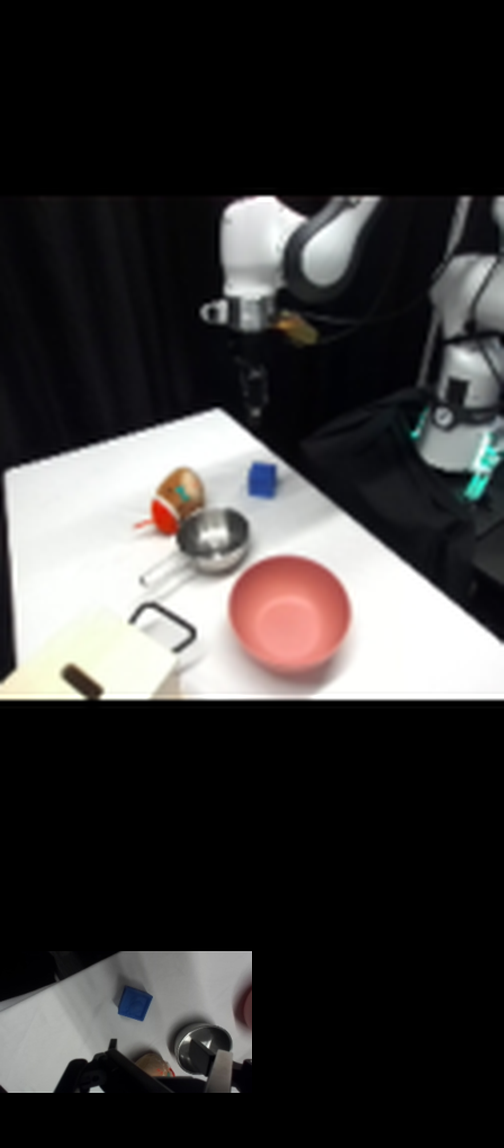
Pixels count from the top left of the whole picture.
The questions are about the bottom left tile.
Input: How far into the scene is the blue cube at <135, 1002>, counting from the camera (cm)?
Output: Around 27.1cm.
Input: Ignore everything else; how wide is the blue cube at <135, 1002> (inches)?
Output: That'd be about 2.3in.
